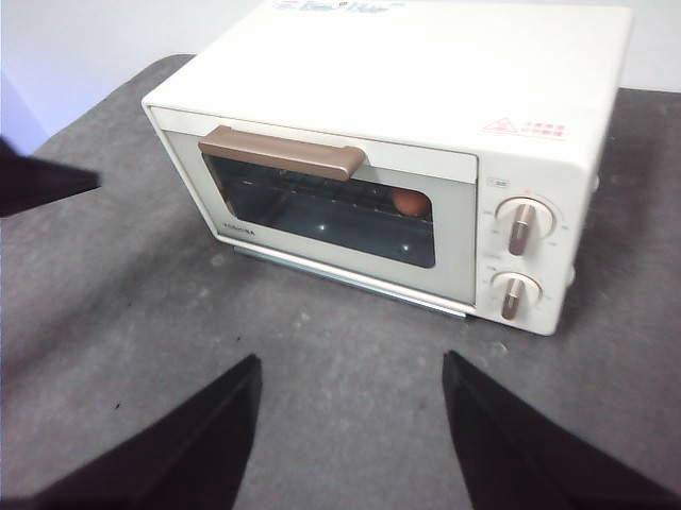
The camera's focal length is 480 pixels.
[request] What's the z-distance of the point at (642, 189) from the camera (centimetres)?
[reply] roughly 52.3 cm
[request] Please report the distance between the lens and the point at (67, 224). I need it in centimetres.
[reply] roughly 65.3 cm
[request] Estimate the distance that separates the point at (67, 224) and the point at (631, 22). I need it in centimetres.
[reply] roughly 67.5 cm
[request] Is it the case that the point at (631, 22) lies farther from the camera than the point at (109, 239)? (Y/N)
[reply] N
